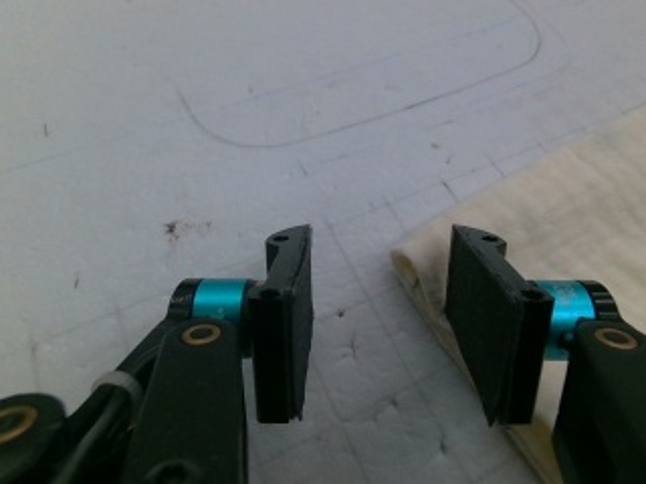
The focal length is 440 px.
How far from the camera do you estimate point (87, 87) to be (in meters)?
0.153

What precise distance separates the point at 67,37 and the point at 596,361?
0.194 m

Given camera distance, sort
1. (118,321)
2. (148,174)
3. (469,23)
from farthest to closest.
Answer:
(469,23)
(148,174)
(118,321)

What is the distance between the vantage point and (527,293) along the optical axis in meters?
0.072

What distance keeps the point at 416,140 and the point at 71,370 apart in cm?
11.9

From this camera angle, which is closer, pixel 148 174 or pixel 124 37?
pixel 148 174

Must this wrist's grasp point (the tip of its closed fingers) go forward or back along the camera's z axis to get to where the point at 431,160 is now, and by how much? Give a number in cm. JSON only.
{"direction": "forward", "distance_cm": 3.0}

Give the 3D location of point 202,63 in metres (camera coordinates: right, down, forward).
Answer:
(-0.044, -0.065, 0.161)

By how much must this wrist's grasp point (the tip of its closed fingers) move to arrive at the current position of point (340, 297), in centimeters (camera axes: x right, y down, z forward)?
(-0.9, 0.7, 0.5)

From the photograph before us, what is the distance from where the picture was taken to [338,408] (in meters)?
0.104

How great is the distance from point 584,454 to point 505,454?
1.47 inches

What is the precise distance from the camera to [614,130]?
153 mm

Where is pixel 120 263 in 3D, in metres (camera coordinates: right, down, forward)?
(-0.055, 0.006, 0.121)

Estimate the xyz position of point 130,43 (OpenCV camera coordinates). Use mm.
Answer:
(-72, -74, 165)

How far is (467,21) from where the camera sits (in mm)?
181

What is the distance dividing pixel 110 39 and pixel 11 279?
0.323ft

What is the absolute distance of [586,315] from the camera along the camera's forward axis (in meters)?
0.075

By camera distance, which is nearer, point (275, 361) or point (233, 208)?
point (275, 361)

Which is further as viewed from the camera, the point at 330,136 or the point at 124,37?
the point at 124,37

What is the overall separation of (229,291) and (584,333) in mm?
60

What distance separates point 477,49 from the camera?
0.565 feet

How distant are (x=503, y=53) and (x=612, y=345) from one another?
143 mm

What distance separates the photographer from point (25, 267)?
11.9 centimetres

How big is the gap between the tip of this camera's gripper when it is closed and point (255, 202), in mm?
43

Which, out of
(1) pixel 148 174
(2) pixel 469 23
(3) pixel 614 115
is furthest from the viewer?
(2) pixel 469 23

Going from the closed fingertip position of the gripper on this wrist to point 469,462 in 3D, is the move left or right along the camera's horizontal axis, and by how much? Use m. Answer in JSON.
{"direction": "right", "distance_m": 0.020}

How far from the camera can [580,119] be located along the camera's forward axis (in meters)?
0.155
